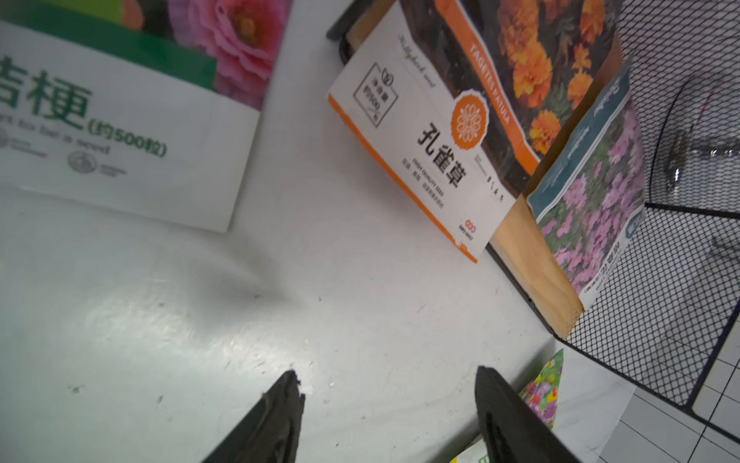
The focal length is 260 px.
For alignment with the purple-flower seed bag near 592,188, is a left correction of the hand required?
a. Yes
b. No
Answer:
b
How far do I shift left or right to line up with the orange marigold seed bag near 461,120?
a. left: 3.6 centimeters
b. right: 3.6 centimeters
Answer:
b
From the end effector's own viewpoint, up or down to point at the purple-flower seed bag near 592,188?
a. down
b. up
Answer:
b
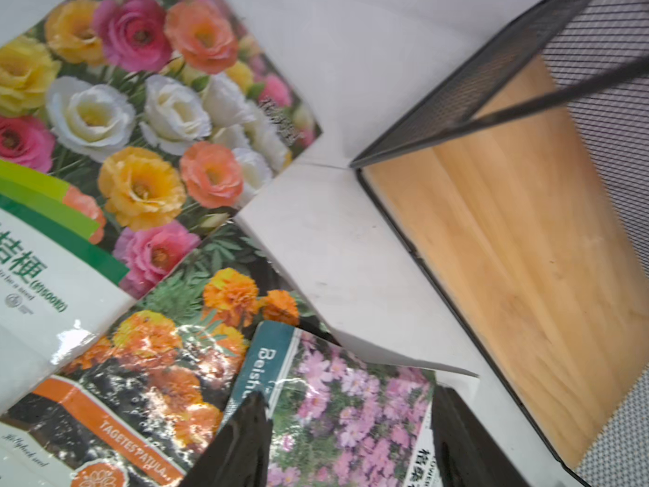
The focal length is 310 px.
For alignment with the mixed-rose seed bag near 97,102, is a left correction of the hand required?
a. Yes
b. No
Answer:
a
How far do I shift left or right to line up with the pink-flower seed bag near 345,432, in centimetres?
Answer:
Right: 0.5 centimeters
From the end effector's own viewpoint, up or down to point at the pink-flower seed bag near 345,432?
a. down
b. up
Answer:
a
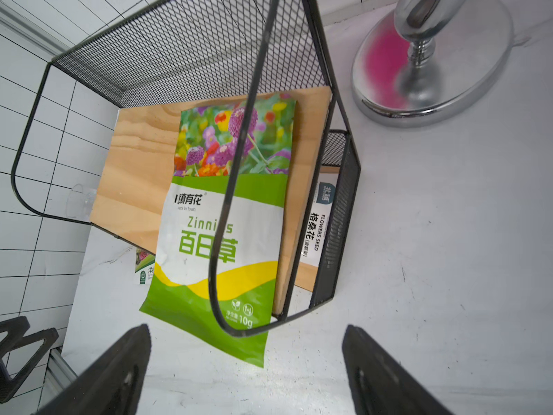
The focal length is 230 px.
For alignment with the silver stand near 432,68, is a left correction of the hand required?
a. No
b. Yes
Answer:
a
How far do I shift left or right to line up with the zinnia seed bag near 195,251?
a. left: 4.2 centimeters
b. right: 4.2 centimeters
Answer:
a
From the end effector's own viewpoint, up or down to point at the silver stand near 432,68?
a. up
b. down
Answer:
a
